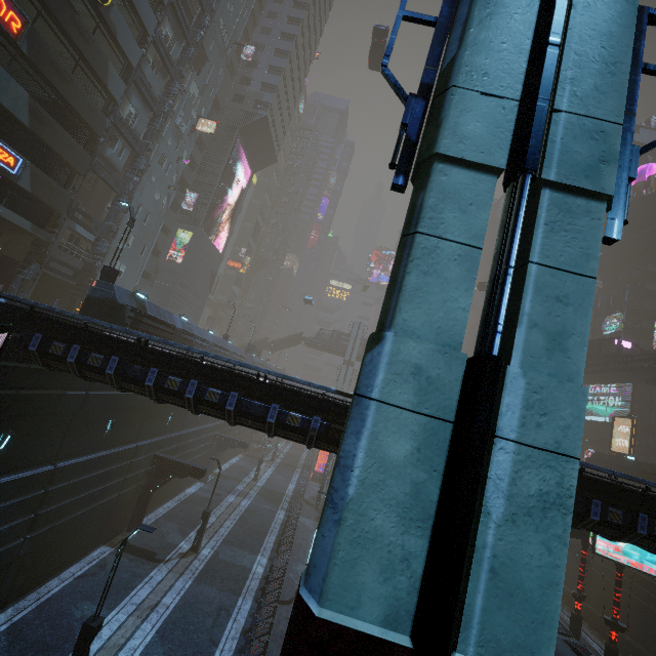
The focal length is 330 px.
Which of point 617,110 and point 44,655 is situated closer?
point 617,110

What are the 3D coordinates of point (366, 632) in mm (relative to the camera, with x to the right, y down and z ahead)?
(308, 2442, 2627)

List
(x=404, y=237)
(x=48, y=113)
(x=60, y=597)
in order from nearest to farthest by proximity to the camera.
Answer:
(x=404, y=237) → (x=60, y=597) → (x=48, y=113)

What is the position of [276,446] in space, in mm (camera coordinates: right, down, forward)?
(-7930, 18137, 50250)

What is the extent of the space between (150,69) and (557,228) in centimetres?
3802

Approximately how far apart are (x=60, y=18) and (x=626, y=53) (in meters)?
27.0

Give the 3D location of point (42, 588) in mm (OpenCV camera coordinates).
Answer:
(-12993, 11874, 14930)

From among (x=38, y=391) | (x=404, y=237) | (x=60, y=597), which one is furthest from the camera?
(x=60, y=597)

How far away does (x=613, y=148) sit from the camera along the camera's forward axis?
3.53 m

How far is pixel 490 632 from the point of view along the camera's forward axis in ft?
8.70

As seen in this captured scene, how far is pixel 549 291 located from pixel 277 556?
2646 centimetres

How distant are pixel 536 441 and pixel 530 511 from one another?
1.95ft

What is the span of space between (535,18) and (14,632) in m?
22.8

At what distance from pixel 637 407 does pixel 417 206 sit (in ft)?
190

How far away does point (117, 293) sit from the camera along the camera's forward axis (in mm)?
16016

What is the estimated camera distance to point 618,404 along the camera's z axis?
46062mm

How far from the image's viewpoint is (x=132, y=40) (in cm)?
2291

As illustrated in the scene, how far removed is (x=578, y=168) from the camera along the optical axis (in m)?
3.48

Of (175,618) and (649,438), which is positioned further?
(649,438)

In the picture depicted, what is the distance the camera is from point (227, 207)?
51562 mm

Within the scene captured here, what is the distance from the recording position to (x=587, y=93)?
3.67 meters

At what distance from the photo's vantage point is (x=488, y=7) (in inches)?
154

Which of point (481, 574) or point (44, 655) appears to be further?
point (44, 655)
